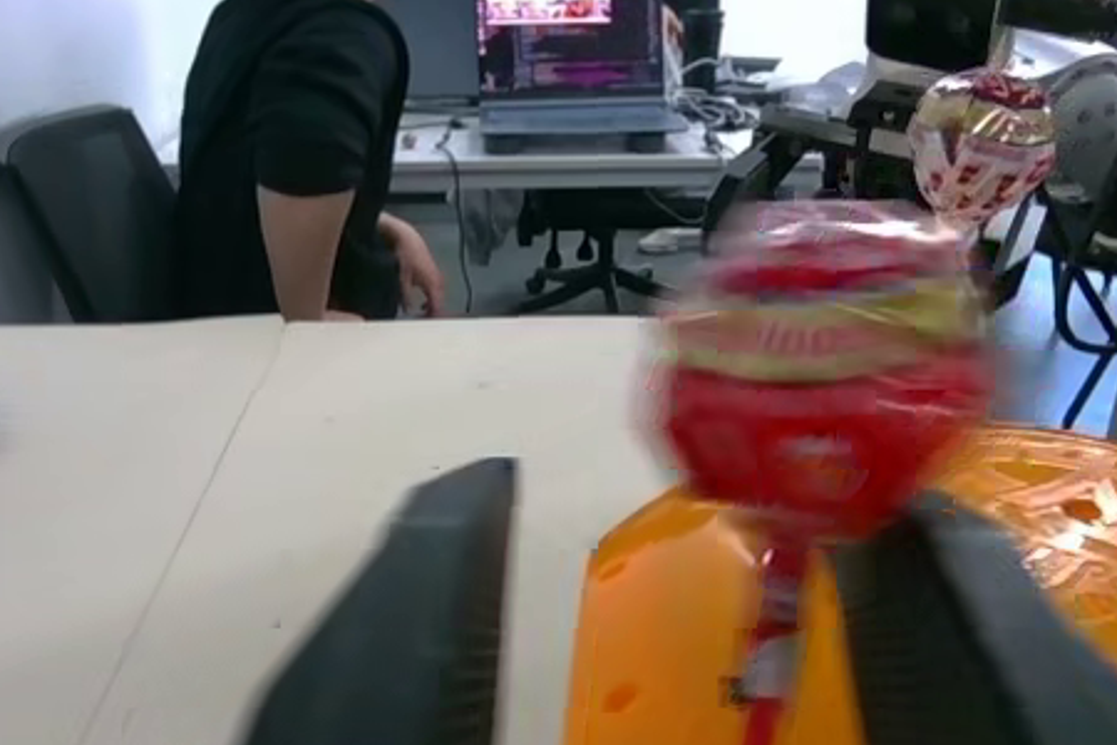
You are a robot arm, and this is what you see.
Question: Do you know how wide the lollipop at [981, 132] is?
Answer: Approximately 1.0in

Question: Tell me how far into the scene the lollipop at [981, 132] sits, measured from the camera.
Answer: Approximately 7.2in

